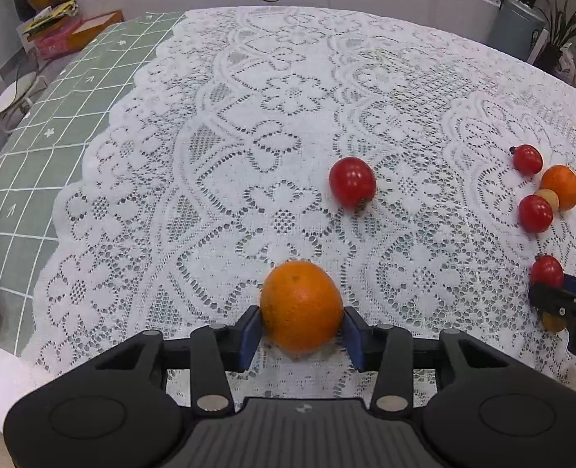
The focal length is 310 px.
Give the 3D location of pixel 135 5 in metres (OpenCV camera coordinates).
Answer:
(-0.886, -1.305, 1.211)

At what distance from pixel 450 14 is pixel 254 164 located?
1711 millimetres

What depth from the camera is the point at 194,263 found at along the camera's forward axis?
0.608 feet

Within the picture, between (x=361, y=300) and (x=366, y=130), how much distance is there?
0.147 meters

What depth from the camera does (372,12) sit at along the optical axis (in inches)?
49.25

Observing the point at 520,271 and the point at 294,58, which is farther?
the point at 294,58

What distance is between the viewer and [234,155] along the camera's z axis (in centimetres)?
22.7

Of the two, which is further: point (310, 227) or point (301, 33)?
point (301, 33)

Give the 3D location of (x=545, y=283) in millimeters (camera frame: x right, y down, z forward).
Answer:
(183, 34, 158)

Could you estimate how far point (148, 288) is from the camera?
6.95 inches

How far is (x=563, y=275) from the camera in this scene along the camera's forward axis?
0.517 ft

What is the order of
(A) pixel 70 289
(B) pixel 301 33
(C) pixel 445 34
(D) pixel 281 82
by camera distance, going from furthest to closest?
1. (C) pixel 445 34
2. (B) pixel 301 33
3. (D) pixel 281 82
4. (A) pixel 70 289

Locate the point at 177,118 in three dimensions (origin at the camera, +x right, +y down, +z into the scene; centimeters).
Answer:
(-10.0, -10.4, 25.0)

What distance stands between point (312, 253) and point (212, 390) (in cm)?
13.0

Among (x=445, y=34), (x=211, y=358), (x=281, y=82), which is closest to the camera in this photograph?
(x=211, y=358)

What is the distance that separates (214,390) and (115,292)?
0.145m

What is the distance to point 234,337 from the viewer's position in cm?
11.0

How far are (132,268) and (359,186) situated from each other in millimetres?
157

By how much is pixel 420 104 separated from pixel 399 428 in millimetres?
297

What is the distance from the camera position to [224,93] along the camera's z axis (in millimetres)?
267

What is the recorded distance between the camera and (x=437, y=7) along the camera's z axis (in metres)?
1.135

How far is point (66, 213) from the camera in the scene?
19.8 cm

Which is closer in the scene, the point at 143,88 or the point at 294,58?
the point at 143,88
